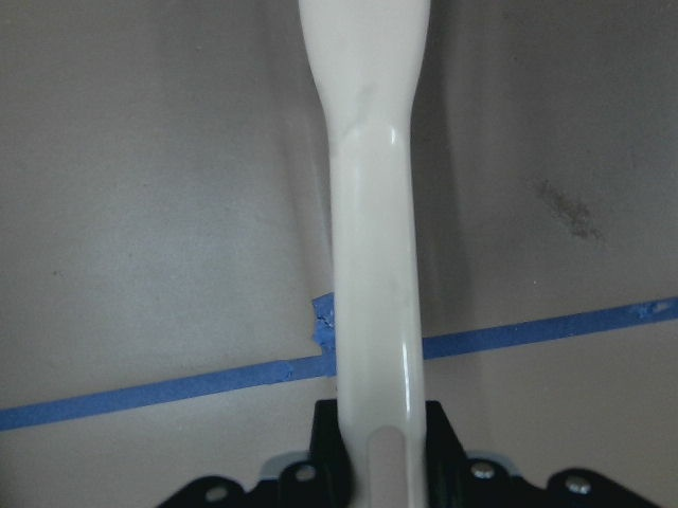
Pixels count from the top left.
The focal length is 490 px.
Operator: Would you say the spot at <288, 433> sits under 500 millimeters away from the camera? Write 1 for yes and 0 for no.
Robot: 1
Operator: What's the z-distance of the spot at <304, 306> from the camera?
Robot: Looks like 208 millimeters.
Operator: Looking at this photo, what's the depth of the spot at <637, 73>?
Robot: Approximately 192 millimeters.
